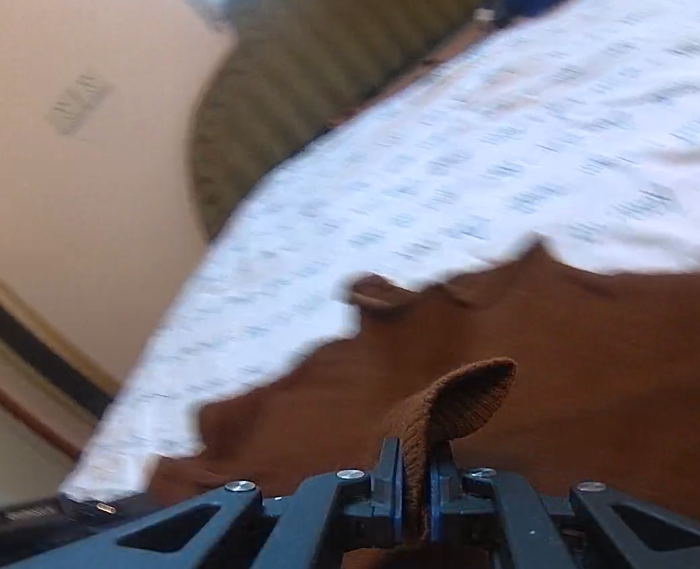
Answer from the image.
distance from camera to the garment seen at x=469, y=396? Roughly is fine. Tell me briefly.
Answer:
Looks like 6 inches.
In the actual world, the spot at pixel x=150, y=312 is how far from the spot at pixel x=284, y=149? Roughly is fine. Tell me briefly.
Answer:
Just about 21 inches.
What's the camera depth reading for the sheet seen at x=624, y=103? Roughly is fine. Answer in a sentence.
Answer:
The depth is 14 inches.
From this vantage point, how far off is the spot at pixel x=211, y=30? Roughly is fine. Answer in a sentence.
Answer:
That's 46 inches.
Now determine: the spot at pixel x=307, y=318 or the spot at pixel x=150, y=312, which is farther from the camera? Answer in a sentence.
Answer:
That's the spot at pixel x=150, y=312.
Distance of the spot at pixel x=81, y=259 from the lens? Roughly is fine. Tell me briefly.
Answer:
Maybe 46 inches.
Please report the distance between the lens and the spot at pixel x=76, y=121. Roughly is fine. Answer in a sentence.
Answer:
It's roughly 44 inches from the lens.
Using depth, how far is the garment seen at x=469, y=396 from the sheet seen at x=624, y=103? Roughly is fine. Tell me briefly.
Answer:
Estimated: 13 inches.
